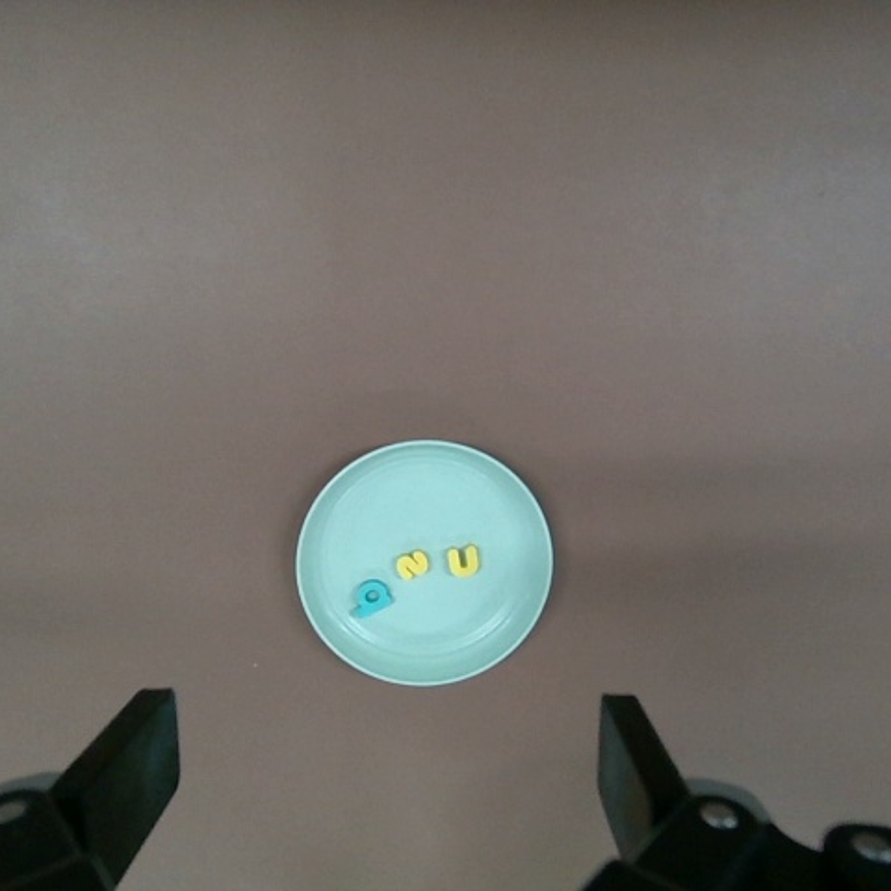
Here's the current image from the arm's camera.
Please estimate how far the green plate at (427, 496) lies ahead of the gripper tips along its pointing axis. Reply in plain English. Along where the gripper points, the separation between its tips and the green plate at (427, 496) is 40.2 cm.
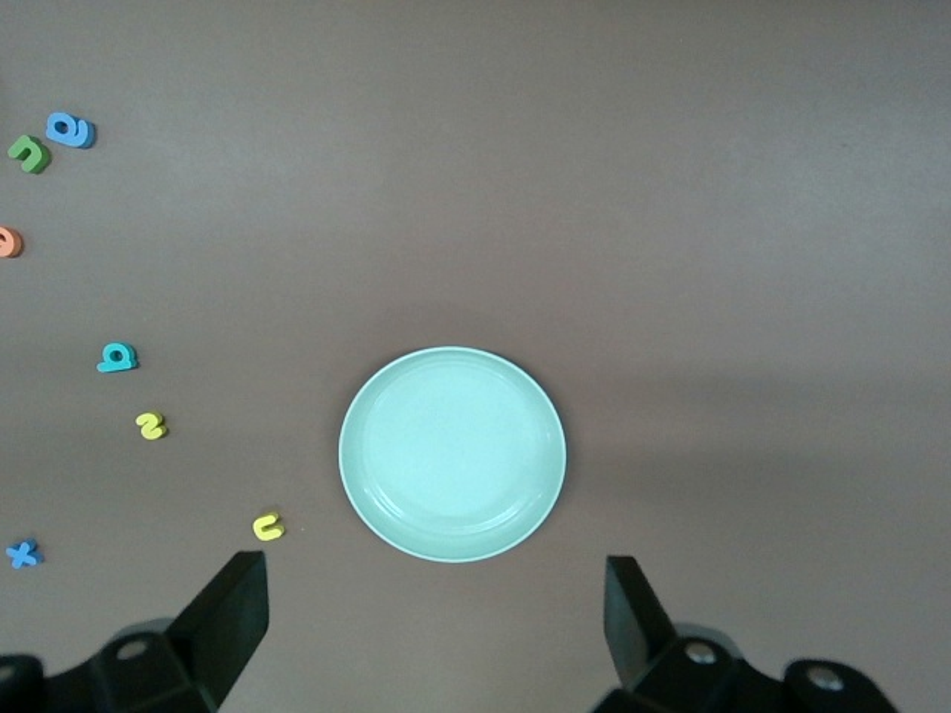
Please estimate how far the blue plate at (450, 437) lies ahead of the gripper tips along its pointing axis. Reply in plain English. Along where the gripper points, the separation between its tips and the blue plate at (450, 437) is 35.2 cm.
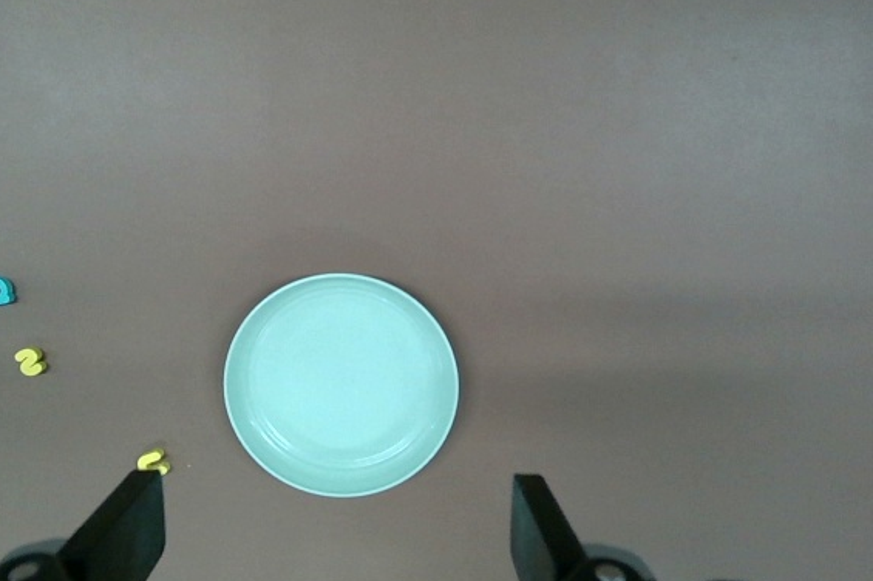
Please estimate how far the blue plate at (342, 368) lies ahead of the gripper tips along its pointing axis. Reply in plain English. Along where the gripper points, the separation between its tips and the blue plate at (342, 368) is 35.3 cm.
